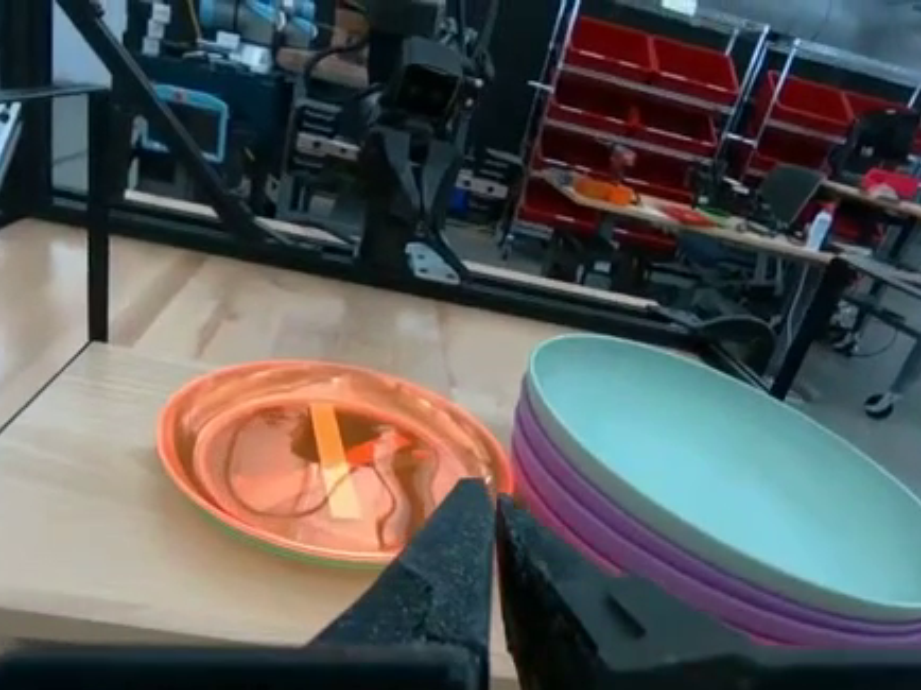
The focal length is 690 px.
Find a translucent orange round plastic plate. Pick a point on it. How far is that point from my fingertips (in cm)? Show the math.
Where the fingertips would meet: pixel (482, 504), depth ~ 10.9 cm
Translucent orange round plastic plate: pixel (319, 453), depth ~ 31.9 cm
Ahead = object depth - fingertip depth = 31.9 - 10.9 = 21.0 cm
Right of the fingertips ~ -5.5 cm
Down from the fingertips ~ 1.2 cm
Straight-line distance = sqrt(ahead**2 + right**2 + down**2) = sqrt(21.0**2 + (-5.5)**2 + 1.2**2) = 21.7 cm
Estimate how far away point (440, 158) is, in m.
0.52
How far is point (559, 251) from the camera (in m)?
3.11
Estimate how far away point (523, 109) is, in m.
3.58
